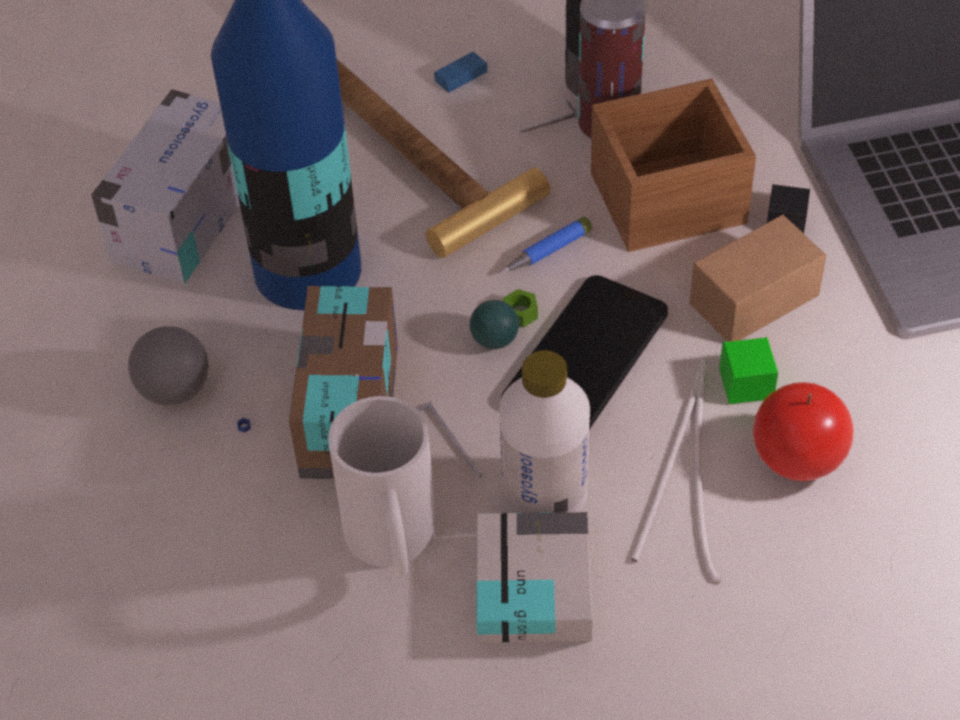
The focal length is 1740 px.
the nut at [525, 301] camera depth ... 1.37 metres
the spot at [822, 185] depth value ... 1.44 metres
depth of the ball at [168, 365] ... 1.28 metres
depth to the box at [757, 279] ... 1.32 metres
